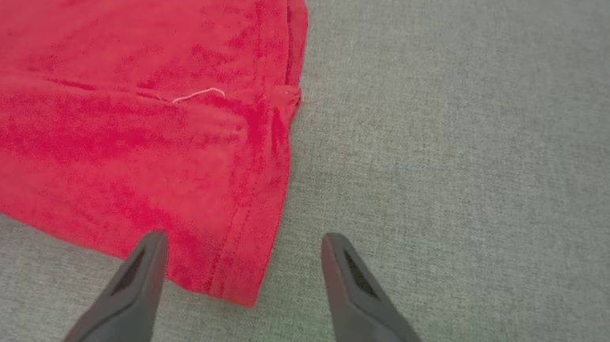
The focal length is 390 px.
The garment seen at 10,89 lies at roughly 16.1 centimeters from the camera.
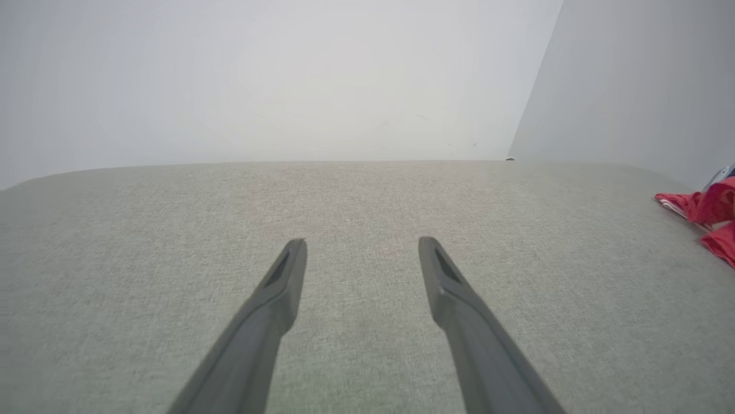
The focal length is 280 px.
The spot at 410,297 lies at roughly 20.6 centimeters from the camera.
